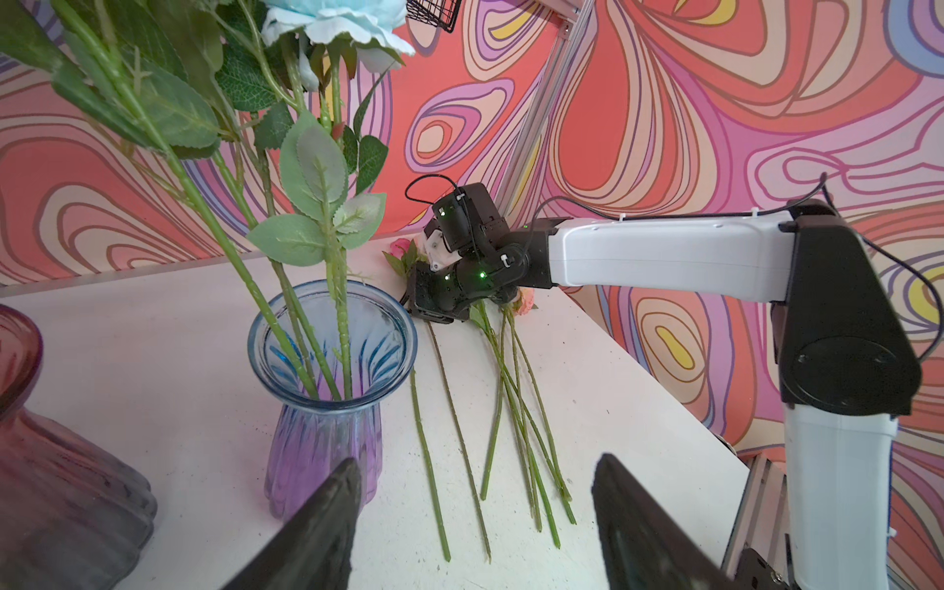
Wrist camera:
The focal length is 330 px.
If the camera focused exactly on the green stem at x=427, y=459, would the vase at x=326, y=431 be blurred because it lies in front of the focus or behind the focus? in front of the focus
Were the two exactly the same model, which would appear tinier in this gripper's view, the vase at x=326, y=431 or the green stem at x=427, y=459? the green stem
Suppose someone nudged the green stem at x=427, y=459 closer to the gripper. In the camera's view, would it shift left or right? right
